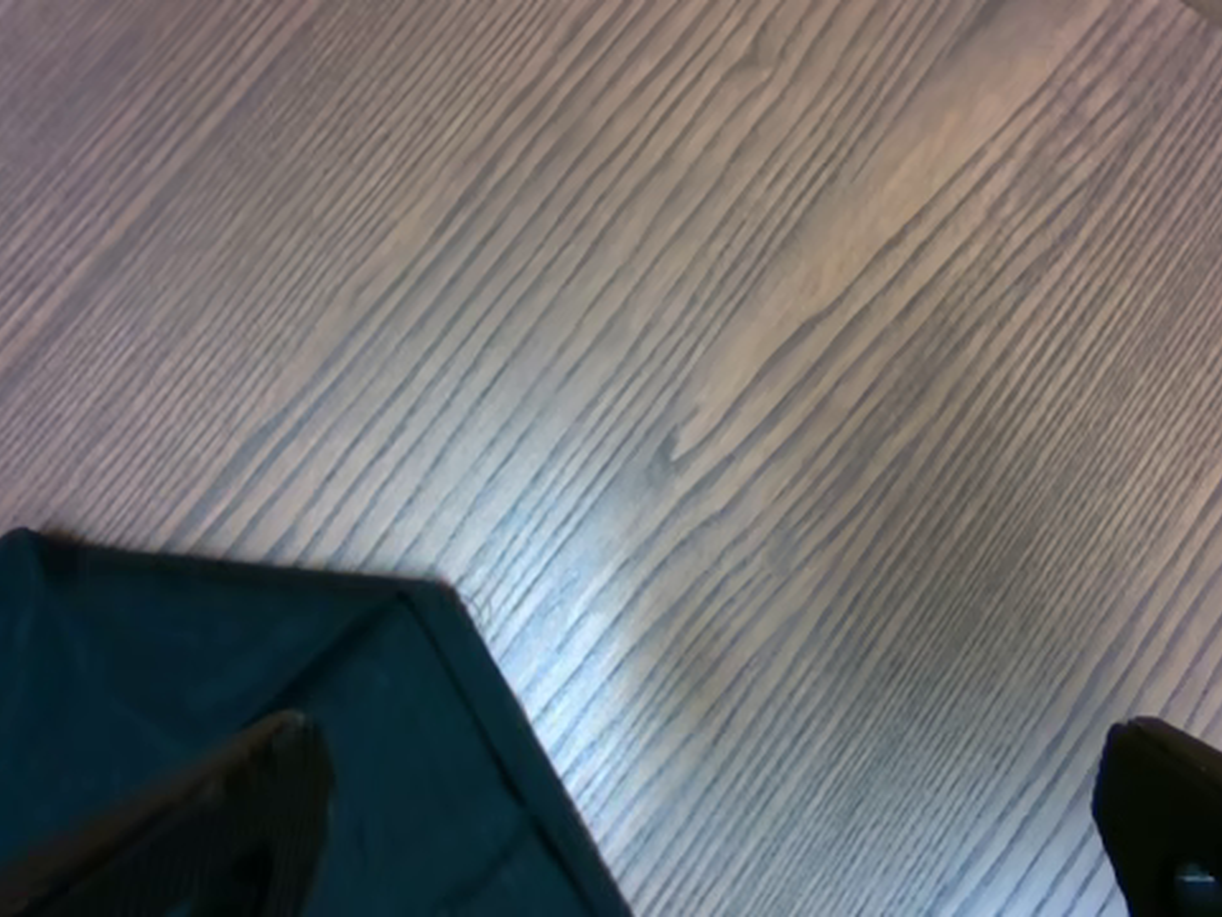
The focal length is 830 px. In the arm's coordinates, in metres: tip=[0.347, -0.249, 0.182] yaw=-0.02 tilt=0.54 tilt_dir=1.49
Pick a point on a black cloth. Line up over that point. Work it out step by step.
Black cloth: at (100, 658)
Going straight down, the gripper lands at: (696, 618)
Gap right in the picture ≈ -0.202 m
Gap up in the picture ≈ -0.015 m
Picture right, in the arm's axes = (cos(yaw), sin(yaw)) = (cos(-0.02), sin(-0.02)) = (1.000, -0.020)
Picture up, in the arm's axes = (-sin(yaw), cos(yaw)) = (0.020, 1.000)
Move = gap right * picture right + gap up * picture up = -0.202 * (1.000, -0.020) + (-0.015) * (0.020, 1.000) = (-0.202, -0.011) m
New position = tip + move = (0.347, -0.249) + (-0.202, -0.011) = (0.145, -0.260) m
Distance to move = sqrt((-0.202)^2 + (-0.011)^2) = 0.202 m
Already lined up (within 0.02 m)? 0.202 >= 0.02, so no
